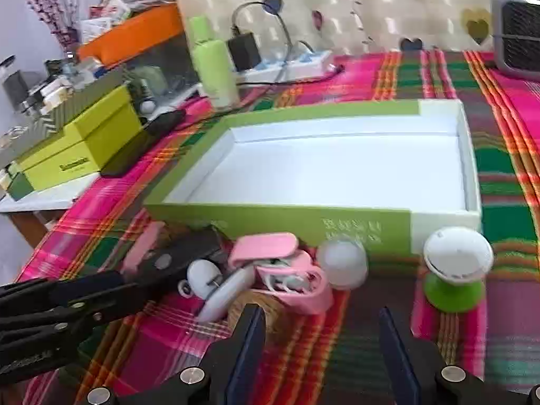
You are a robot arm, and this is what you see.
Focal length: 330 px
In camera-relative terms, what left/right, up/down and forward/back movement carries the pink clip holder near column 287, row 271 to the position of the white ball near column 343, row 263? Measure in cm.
right: 3.1, up: 0.5 and back: 0.5
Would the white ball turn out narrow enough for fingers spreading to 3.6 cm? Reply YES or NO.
YES
